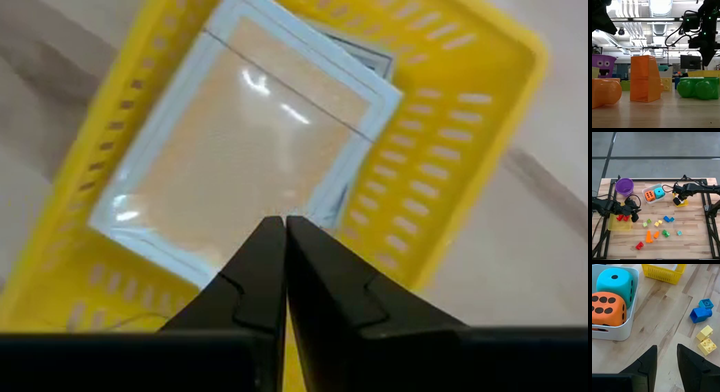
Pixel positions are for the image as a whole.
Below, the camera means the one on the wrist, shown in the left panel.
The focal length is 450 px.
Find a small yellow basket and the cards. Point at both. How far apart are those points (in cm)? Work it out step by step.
Small yellow basket: at (461, 99), depth ≈ 15.8 cm
Cards: at (224, 156), depth ≈ 14.4 cm
Gap across the image ≈ 8.5 cm
Depth gap = 15.8 - 14.4 = 1.4 cm
Straight-line distance = √(gap across the image² + depth gap²) = √(8.5² + 1.4²) = 8.6 cm
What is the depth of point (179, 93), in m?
0.139
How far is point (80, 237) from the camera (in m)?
0.153
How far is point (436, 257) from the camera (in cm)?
14.2
